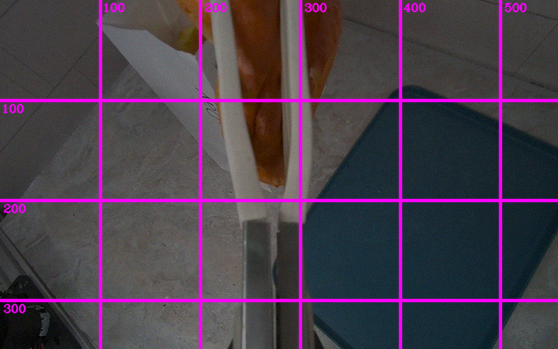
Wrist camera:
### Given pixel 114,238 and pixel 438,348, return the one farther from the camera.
Pixel 114,238

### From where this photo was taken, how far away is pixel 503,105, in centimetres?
41.5 centimetres

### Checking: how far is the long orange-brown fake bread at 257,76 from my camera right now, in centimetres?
9.0 centimetres

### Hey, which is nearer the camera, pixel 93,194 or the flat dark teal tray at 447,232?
The flat dark teal tray at 447,232

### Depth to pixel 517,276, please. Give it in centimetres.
32.0 centimetres

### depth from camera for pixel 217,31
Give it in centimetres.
7.7 centimetres

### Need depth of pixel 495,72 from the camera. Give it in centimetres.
43.9 centimetres

